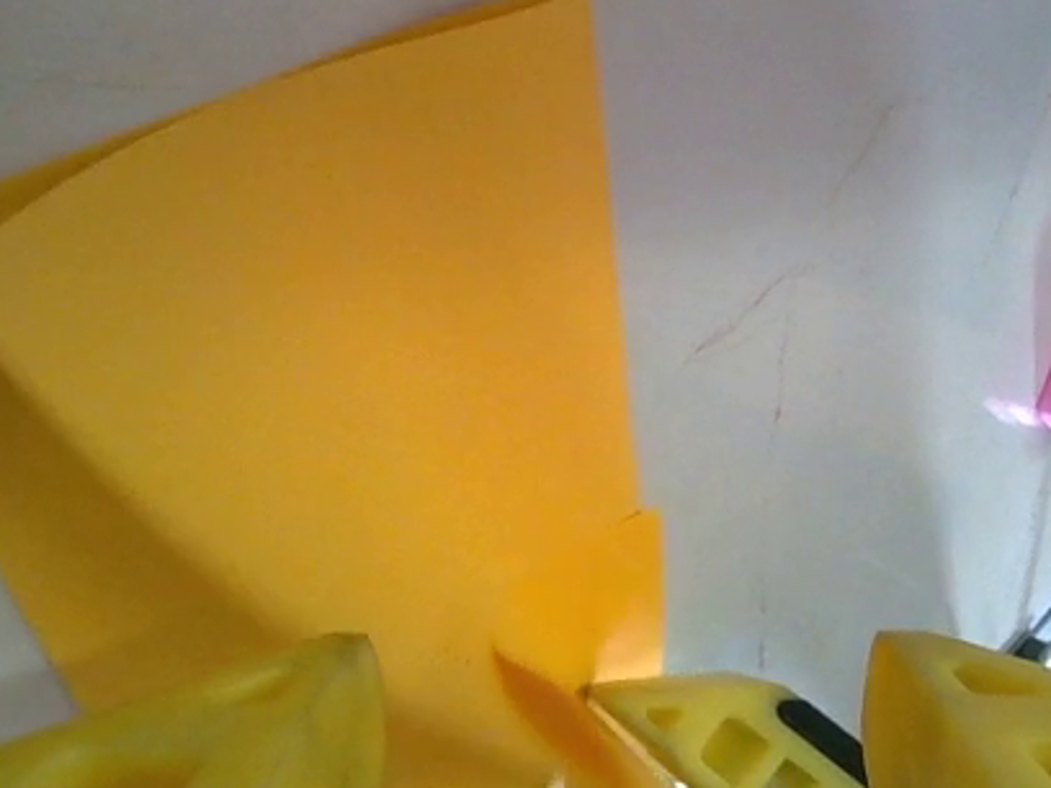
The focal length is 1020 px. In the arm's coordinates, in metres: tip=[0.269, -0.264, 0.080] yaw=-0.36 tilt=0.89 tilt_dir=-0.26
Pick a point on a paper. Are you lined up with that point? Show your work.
Paper: pixel (258, 374)
Going straight down, the gripper lands at: (248, 472)
Error right in the picture ≈ 0.004 m
Error up in the picture ≈ 0.012 m
Picture right, in the arm's axes = (cos(yaw), sin(yaw)) = (cos(-0.36), sin(-0.36)) = (0.936, -0.352)
Picture up, in the arm's axes = (-sin(yaw), cos(yaw)) = (0.352, 0.936)
Move = error right × picture right + error up × picture up = 0.004 × (0.936, -0.352) + 0.012 × (0.352, 0.936) = (0.008, 0.010) m
New position = tip + move = (0.269, -0.264) + (0.008, 0.010) = (0.277, -0.254) m
Length of the move = √(0.008² + 0.010²) = 0.013 m
Lined up (within 0.02 m)? 0.013 < 0.02, so yes
